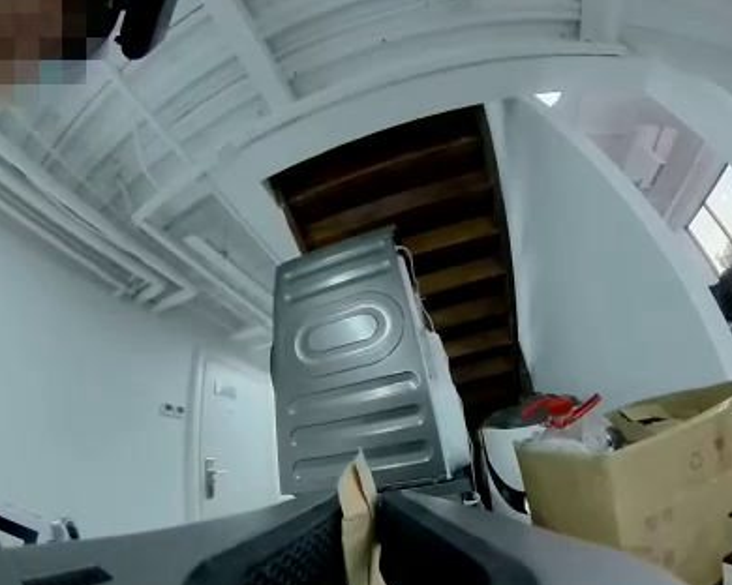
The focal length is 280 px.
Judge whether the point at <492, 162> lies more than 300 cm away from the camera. No.
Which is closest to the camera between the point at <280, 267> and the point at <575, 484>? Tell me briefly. Should be the point at <575, 484>.
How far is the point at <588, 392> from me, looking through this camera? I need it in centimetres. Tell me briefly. Maybe 119.6 cm.
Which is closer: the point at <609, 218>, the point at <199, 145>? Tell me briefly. That's the point at <609, 218>.
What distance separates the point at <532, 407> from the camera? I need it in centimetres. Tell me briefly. Maybe 68.7 cm.
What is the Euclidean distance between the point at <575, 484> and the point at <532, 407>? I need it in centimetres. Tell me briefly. roughly 34.3 cm
